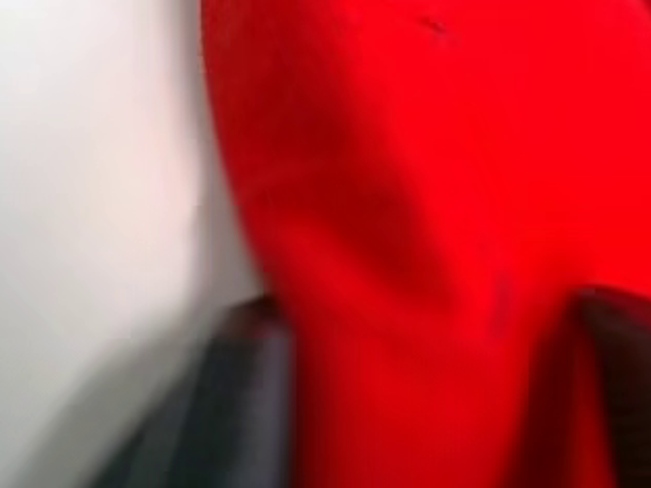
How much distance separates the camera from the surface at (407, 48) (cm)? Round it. 10cm
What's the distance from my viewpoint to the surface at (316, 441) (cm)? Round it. 8cm
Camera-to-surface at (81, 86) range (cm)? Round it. 10cm
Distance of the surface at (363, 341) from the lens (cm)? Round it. 8cm
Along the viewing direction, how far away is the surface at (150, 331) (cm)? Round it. 9cm
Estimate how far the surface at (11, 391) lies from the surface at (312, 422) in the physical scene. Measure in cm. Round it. 3cm
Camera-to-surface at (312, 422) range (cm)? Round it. 8cm
